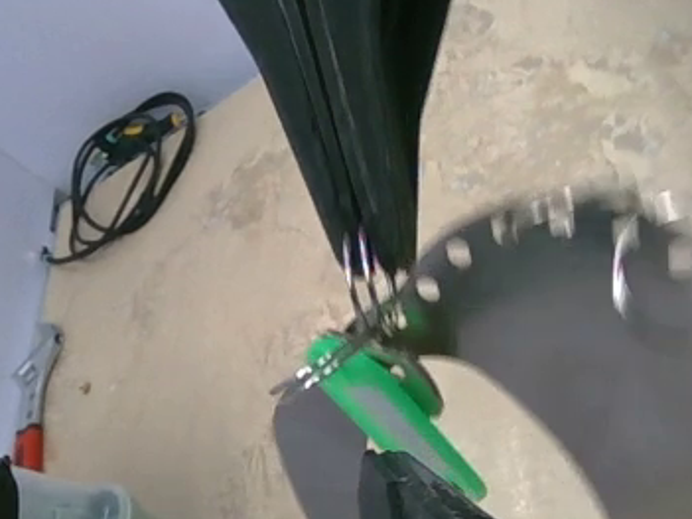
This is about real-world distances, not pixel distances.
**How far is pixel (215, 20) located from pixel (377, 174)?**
75.8 centimeters

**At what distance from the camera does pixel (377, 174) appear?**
13.8 centimeters

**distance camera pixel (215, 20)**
85.0 centimeters

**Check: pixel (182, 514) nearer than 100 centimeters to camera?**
yes

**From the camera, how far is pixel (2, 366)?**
85.5 centimeters

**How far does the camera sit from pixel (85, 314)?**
82.4 centimeters

